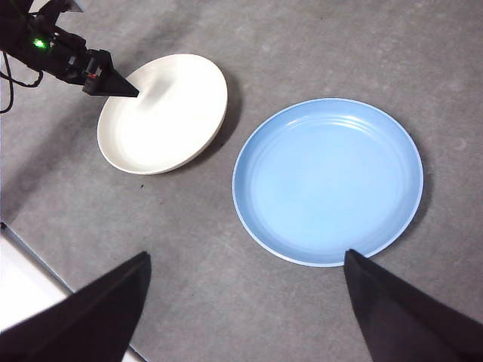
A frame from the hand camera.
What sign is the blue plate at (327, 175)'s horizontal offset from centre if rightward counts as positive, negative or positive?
positive
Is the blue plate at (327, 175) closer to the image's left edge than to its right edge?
no
